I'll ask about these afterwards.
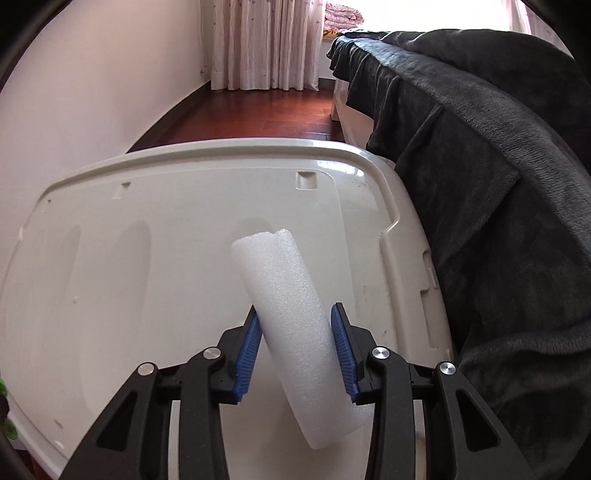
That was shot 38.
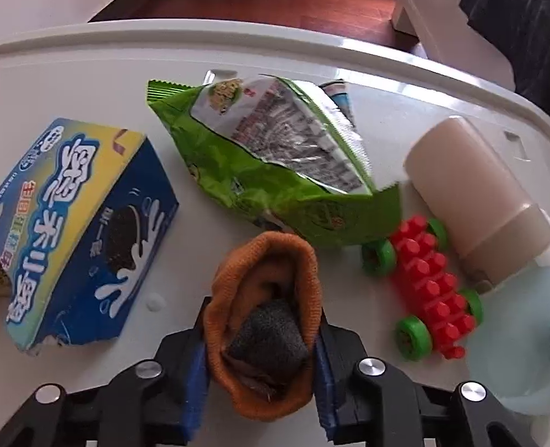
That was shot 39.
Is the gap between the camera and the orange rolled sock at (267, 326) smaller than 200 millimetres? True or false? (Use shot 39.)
True.
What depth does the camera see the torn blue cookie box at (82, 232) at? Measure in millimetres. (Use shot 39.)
93
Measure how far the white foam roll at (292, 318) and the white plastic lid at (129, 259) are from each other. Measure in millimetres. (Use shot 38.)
163
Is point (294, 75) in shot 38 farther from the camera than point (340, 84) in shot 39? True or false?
True.
